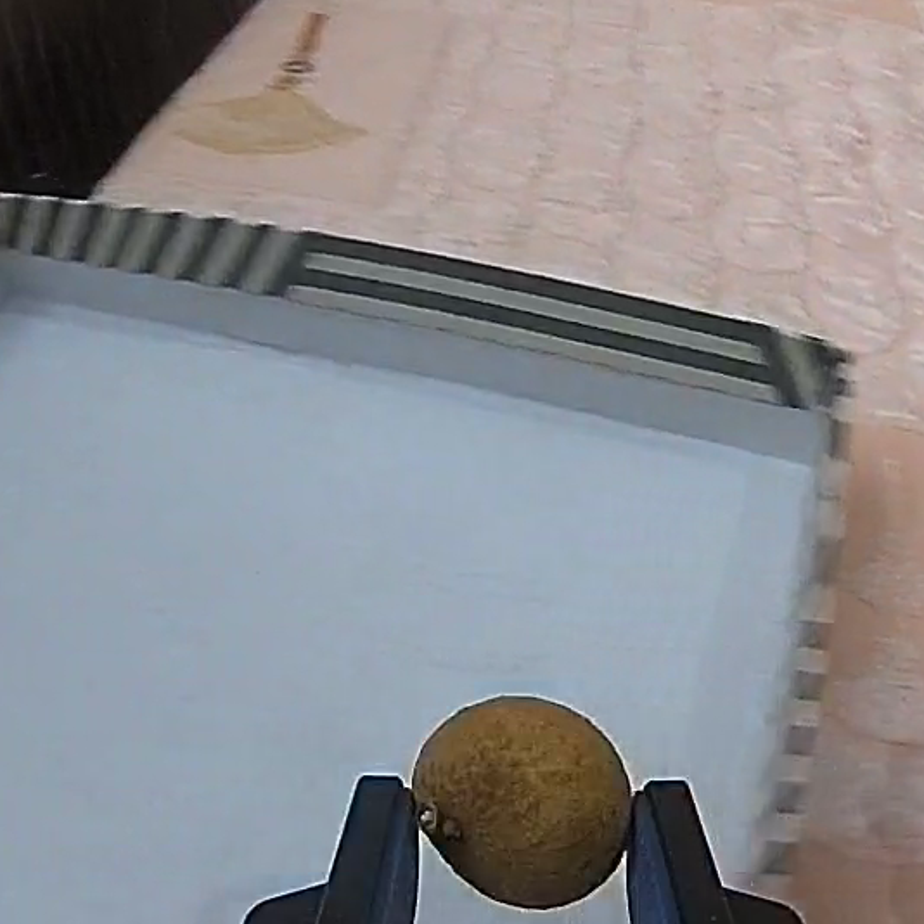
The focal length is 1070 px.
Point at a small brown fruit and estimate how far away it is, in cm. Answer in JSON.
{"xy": [525, 795], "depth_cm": 11.3}
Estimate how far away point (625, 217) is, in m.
0.301
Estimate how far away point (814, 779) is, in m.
0.198
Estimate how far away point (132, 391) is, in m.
0.250
